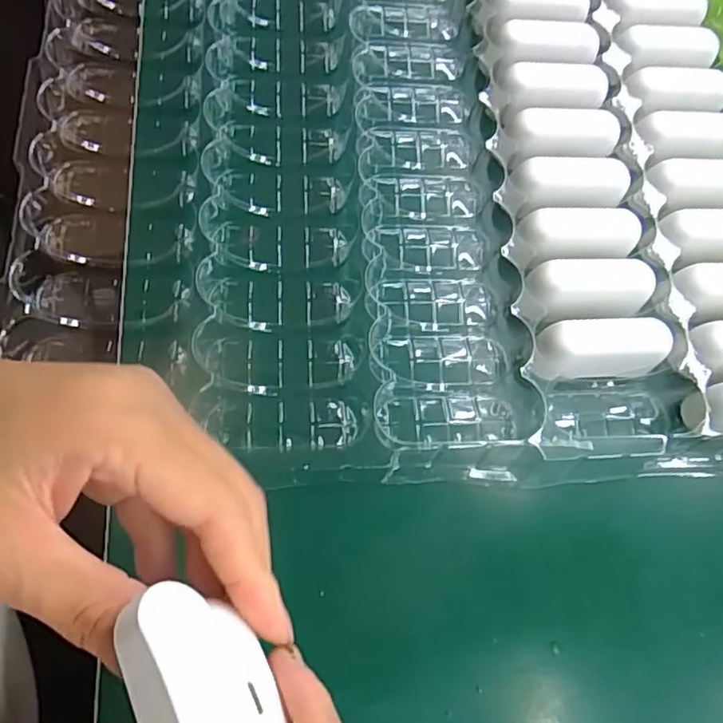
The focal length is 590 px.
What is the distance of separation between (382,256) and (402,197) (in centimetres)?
3.7

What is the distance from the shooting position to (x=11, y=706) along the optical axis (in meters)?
0.311

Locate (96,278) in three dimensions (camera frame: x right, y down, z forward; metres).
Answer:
(-0.123, -0.039, 0.276)

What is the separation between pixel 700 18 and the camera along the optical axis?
13.80 inches

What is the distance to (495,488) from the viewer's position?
26.6 cm

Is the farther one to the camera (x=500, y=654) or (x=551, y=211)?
(x=551, y=211)

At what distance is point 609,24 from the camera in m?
0.340

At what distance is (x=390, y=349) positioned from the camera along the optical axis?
0.284 metres

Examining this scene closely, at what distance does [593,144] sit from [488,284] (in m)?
0.094

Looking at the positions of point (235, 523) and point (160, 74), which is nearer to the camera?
point (235, 523)

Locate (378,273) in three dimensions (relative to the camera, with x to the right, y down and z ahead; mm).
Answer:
(9, -44, 297)

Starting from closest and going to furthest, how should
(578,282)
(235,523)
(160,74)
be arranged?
1. (235,523)
2. (578,282)
3. (160,74)

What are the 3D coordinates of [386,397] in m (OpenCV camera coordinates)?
(0.012, 0.017, 0.273)

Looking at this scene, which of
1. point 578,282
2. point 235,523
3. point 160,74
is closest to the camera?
point 235,523

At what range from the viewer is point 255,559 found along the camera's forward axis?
0.170 m

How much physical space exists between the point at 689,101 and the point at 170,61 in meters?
0.282

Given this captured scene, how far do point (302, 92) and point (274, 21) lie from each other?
0.049m

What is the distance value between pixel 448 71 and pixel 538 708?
1.067 feet

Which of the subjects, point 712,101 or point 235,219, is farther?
point 712,101

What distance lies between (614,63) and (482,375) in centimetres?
19.9

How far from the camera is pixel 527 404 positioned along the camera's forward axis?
11.11 inches

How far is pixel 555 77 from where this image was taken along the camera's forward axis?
318mm

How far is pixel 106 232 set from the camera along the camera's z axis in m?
0.289
